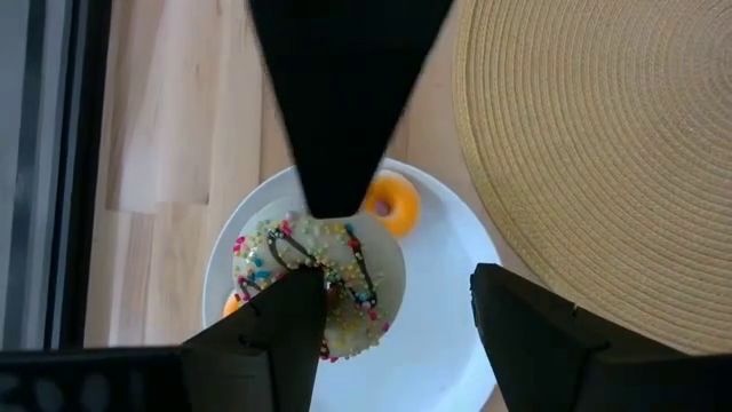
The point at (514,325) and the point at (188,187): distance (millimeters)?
258 millimetres
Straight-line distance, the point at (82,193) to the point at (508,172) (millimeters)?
311 millimetres
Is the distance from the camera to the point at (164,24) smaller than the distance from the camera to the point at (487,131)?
nope
